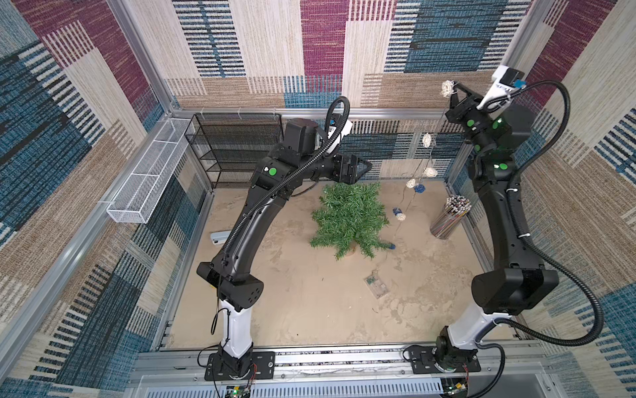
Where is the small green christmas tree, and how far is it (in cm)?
(344, 221), 71.5 cm
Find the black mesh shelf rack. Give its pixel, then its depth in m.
(227, 146), 1.103 m
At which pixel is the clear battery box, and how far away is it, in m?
(374, 281), 0.907 m
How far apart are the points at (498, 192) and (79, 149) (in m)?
0.942
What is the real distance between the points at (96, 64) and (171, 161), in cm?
28.4
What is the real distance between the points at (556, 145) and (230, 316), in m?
0.958
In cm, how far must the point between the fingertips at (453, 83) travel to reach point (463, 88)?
3.8
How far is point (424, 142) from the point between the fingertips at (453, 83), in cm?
15.4
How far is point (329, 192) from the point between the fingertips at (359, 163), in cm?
16.1
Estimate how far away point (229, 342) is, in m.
0.612
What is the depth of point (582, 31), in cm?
62.6
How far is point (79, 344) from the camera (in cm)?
58.9
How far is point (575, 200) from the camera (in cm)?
65.2
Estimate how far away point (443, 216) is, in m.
0.951
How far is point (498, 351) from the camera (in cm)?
69.7
